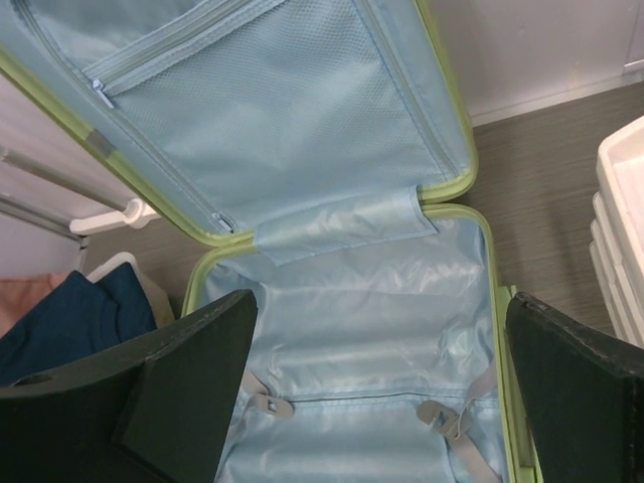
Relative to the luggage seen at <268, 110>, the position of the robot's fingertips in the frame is lower.
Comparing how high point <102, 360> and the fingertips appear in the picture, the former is lower.
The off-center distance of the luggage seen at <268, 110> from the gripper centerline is 12.4 centimeters left.
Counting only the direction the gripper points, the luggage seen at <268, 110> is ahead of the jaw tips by 33.5 centimeters.
